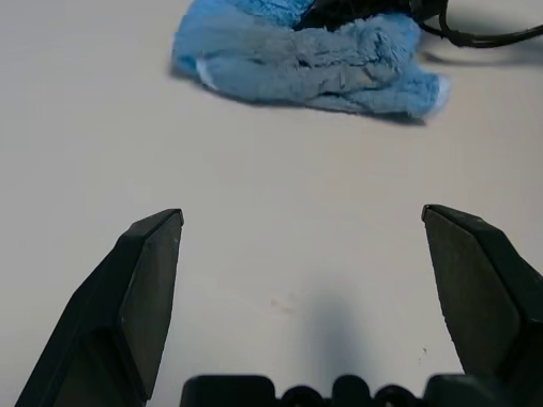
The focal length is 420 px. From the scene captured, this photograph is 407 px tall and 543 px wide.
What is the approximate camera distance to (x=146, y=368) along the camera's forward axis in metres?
0.087

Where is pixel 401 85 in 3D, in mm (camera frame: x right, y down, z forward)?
(82, -75, 269)

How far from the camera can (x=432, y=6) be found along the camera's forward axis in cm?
29.9

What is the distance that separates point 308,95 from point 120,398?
222 millimetres

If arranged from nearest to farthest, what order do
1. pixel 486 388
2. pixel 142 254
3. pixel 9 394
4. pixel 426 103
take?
pixel 486 388 → pixel 142 254 → pixel 9 394 → pixel 426 103

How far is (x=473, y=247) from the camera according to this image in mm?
97

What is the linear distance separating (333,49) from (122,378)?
9.35 inches

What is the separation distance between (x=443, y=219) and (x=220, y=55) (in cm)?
19.9

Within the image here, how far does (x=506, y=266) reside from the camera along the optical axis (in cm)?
8.9

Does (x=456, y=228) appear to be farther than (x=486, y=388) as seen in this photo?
Yes

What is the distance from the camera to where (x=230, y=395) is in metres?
0.062

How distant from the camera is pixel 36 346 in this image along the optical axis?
145 mm

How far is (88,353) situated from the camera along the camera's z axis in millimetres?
73

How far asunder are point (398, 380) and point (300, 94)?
0.177m

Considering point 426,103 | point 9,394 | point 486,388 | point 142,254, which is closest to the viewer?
point 486,388

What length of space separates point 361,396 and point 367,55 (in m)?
0.242

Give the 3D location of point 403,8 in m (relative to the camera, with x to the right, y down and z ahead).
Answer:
(0.091, -0.135, 0.292)

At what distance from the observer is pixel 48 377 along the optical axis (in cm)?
6.6

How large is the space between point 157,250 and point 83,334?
0.106ft

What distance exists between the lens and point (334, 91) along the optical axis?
0.270 m

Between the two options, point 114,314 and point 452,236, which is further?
point 452,236

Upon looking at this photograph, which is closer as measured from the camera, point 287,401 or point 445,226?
point 287,401

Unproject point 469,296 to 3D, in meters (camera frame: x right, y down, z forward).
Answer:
(0.045, 0.021, 0.096)
